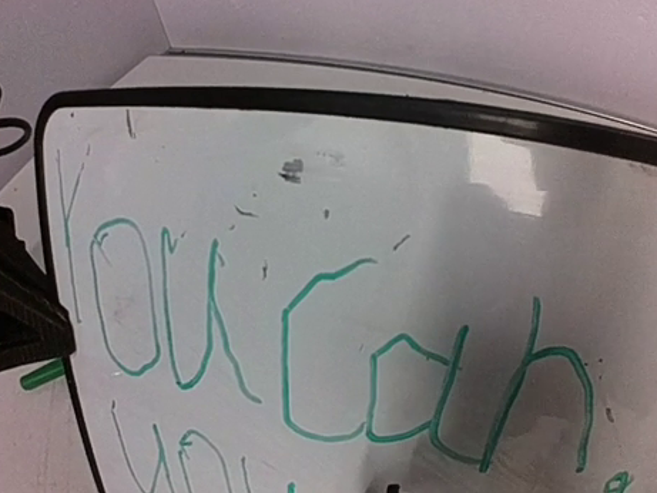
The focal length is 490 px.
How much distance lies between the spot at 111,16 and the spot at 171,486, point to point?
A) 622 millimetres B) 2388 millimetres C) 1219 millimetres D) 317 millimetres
A
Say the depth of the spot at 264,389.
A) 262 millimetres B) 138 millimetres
B
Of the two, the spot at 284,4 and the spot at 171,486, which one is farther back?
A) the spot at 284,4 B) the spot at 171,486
A
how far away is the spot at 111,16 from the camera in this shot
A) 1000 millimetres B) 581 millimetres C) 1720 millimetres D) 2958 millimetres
B
